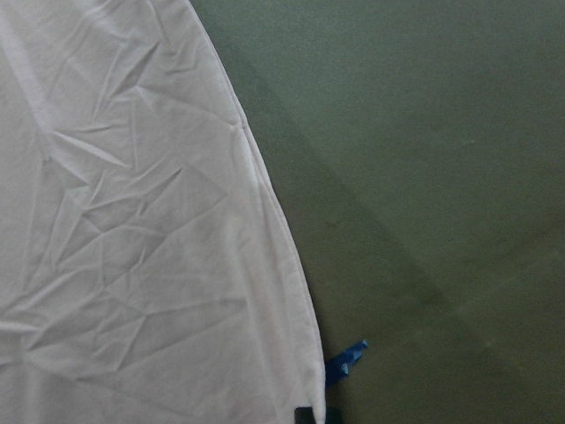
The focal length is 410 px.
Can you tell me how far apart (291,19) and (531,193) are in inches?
5.79

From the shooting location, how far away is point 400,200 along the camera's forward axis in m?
0.195

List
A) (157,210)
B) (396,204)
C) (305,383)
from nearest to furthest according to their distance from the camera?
(305,383) < (396,204) < (157,210)

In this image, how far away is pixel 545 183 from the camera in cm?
18.4

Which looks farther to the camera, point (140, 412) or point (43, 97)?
point (43, 97)

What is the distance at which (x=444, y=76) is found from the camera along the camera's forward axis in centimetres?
19.9

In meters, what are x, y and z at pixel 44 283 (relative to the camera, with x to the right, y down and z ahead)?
(-0.129, 0.038, 0.222)

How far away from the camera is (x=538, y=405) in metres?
0.172

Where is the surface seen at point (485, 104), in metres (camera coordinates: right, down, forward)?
(0.096, -0.051, 0.194)

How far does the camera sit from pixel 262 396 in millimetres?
195

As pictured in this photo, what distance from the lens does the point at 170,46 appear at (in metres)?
0.227

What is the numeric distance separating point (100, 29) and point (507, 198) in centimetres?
23.7

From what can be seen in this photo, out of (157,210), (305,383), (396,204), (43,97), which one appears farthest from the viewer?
(43,97)

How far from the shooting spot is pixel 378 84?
0.205 meters

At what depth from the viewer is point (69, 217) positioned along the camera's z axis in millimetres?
225

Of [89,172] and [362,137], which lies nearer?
[362,137]

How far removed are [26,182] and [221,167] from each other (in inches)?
4.59

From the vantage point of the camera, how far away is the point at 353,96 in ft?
0.678

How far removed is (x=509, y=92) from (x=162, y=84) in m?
0.176

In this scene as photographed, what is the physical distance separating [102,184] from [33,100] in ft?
0.235

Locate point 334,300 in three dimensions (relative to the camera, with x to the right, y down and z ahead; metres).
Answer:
(0.025, 0.042, 0.194)

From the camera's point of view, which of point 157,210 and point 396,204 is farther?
point 157,210

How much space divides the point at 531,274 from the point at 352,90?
119 mm
